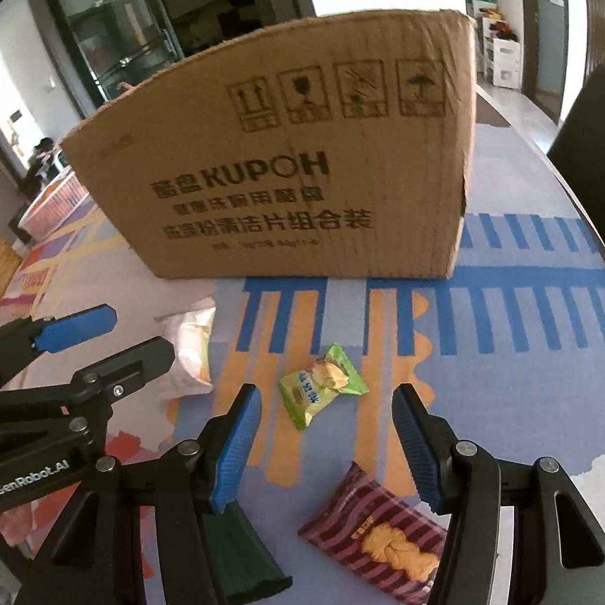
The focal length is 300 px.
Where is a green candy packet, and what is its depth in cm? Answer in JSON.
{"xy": [320, 382], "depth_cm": 14.4}
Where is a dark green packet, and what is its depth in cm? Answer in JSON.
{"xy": [245, 558], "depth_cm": 10.4}
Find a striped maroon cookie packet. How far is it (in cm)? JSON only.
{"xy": [371, 543], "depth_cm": 10.2}
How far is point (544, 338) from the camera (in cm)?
14.3
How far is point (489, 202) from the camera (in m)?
0.21
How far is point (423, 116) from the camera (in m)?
0.09
